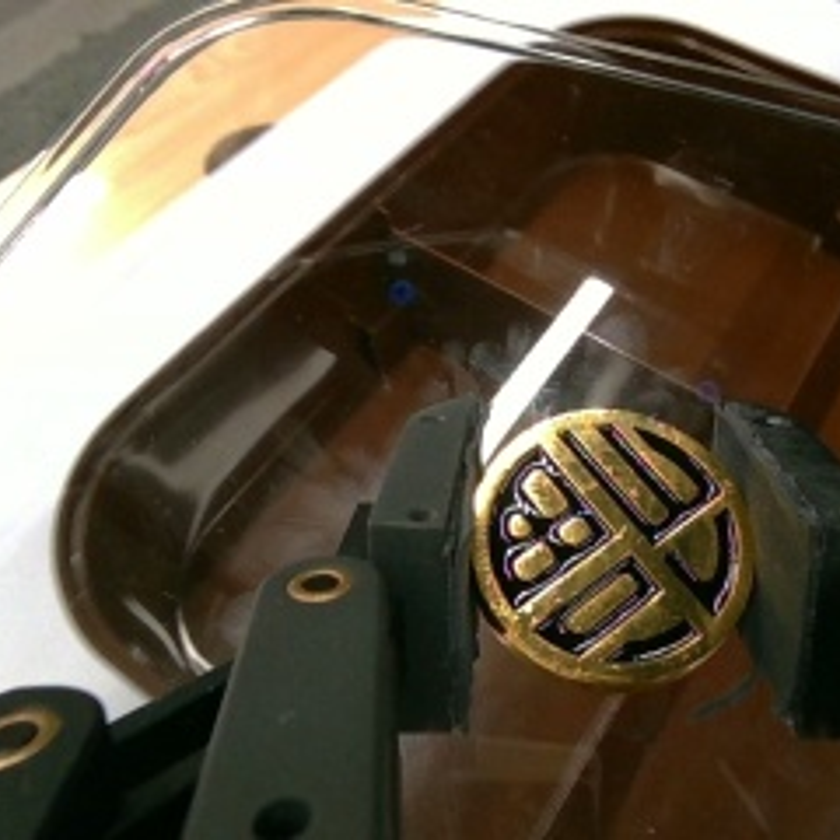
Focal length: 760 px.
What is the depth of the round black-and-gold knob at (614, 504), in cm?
8.5
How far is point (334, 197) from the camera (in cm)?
30.3
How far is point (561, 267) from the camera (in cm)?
28.1
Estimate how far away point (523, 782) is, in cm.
19.4
